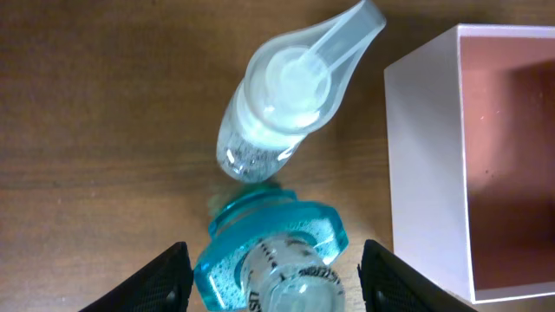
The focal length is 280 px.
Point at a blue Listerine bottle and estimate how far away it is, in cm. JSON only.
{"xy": [263, 271], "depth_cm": 9.5}
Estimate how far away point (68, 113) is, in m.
0.236
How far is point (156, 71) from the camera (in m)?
0.248
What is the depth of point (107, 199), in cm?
23.9
